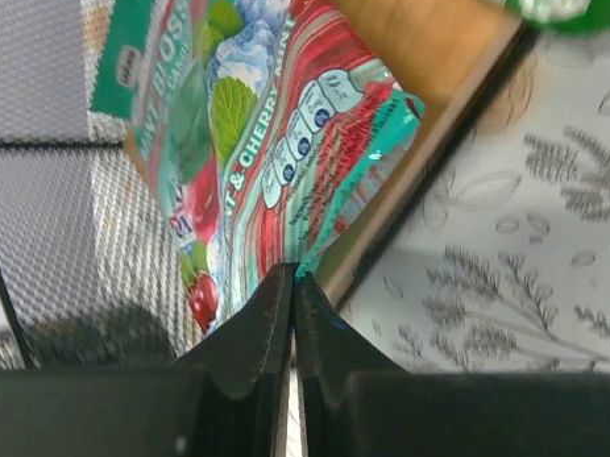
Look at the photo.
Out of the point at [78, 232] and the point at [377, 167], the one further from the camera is the point at [78, 232].
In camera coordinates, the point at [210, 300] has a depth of 179 millimetres.
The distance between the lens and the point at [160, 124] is 212 millimetres.
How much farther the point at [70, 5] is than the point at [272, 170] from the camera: 191 millimetres.
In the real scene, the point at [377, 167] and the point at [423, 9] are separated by 50 millimetres, point to point.
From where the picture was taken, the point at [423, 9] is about 139 millimetres away.
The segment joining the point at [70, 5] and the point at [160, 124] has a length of 184 millimetres.
